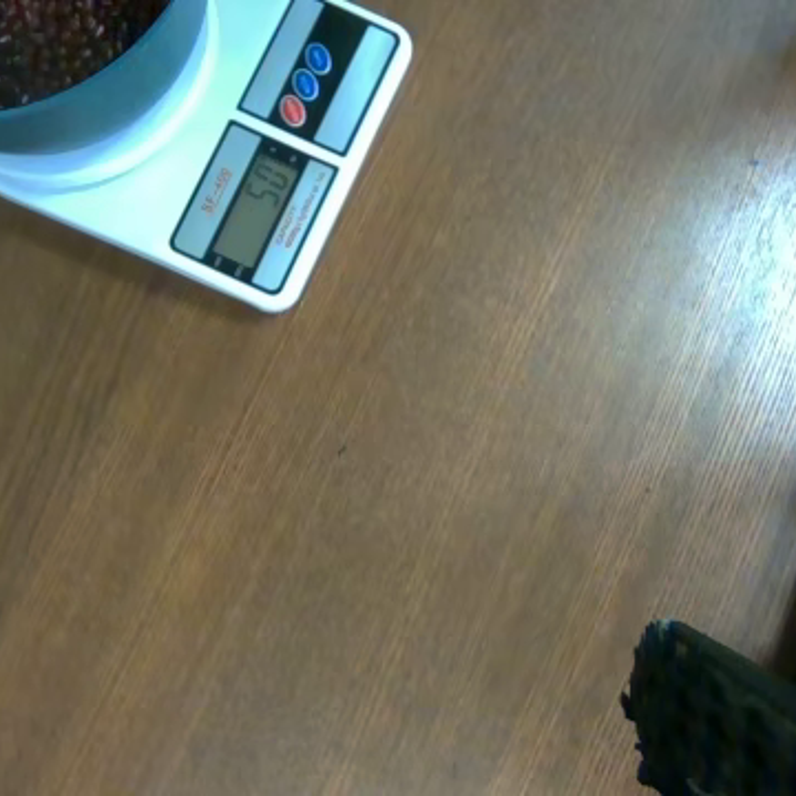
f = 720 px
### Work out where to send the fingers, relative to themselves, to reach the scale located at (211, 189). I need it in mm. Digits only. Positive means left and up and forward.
[47, 14, 269]

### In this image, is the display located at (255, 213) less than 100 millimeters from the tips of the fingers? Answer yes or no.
no

